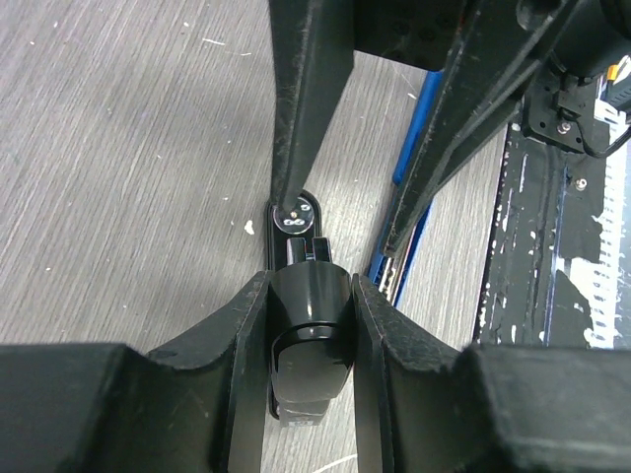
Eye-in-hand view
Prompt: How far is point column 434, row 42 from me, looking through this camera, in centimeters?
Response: 14.3 cm or so.

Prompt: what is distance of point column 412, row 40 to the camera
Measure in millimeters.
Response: Approximately 146 mm.

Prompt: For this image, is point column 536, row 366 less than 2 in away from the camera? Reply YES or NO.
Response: YES

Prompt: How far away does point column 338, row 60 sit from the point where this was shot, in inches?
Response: It's 5.3 in away.

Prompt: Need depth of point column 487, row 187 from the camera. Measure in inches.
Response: About 13.2 in from the camera.

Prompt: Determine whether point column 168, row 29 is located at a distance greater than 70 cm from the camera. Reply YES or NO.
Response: NO

